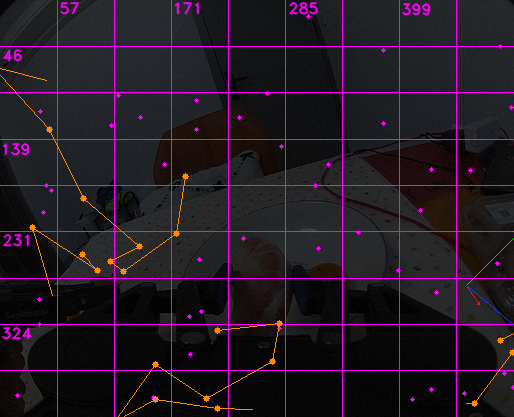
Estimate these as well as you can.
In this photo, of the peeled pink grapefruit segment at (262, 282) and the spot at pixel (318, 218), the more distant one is the spot at pixel (318, 218).
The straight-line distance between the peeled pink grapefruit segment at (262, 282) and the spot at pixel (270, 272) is 0.8 cm.
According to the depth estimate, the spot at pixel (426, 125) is 80.0 cm from the camera.
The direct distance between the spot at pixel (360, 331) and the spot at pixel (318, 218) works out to 15.6 cm.
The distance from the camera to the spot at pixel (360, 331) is 15.8 cm.
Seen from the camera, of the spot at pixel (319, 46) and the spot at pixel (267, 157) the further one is the spot at pixel (319, 46).
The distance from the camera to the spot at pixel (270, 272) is 12.9 cm.
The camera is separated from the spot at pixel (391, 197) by 31.5 cm.
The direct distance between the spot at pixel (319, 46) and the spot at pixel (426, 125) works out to 117.0 cm.
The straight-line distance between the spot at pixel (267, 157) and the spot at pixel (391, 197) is 60.4 cm.
